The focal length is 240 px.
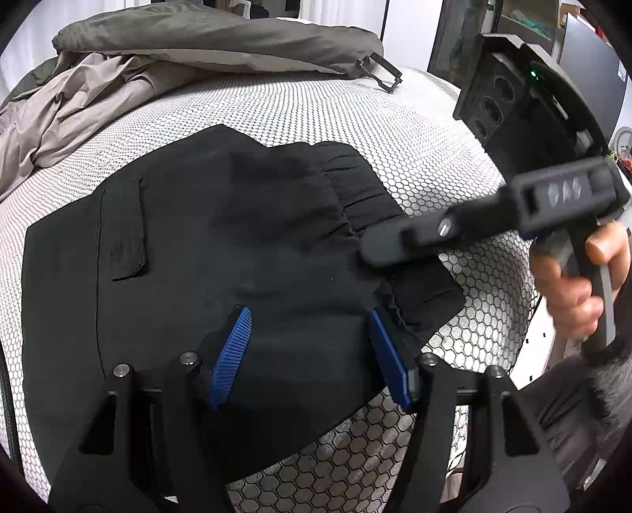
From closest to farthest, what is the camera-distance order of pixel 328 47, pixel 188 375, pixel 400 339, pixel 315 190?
1. pixel 188 375
2. pixel 400 339
3. pixel 315 190
4. pixel 328 47

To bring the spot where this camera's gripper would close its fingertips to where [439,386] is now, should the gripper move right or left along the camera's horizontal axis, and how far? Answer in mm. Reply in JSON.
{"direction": "right", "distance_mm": 41}

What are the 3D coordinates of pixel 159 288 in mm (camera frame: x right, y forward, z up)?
(-96, 135, -20)

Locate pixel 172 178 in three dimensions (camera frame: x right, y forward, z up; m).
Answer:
(-0.120, 0.181, 0.068)

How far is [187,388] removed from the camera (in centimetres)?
6.1

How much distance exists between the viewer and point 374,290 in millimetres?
145

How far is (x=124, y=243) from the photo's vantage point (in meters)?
0.142

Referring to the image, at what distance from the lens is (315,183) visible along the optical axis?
7.40 inches

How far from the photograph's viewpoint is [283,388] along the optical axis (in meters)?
0.114

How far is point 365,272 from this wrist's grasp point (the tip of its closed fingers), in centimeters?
4.8

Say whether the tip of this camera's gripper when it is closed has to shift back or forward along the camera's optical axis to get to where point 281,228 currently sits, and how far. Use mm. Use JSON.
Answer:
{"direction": "forward", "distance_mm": 35}

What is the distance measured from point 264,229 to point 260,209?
0.058ft

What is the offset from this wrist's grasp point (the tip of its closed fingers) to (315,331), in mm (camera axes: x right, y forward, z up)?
(3, 0, -7)

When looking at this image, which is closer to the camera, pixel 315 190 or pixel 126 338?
pixel 126 338

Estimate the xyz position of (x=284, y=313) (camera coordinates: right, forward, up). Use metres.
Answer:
(-0.014, 0.135, -0.032)

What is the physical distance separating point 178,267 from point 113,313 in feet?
0.187

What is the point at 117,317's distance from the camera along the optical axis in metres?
0.117

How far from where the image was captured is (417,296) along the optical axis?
14.8 cm

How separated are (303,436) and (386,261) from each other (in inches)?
4.46

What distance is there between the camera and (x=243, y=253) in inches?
6.08

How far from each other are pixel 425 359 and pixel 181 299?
0.133 metres

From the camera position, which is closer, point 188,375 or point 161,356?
point 188,375

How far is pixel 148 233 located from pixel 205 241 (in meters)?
0.050

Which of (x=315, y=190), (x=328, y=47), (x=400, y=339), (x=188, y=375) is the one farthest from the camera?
(x=328, y=47)

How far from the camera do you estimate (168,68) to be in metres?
0.361

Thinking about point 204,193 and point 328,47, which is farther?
point 328,47

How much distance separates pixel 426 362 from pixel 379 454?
7.3 cm
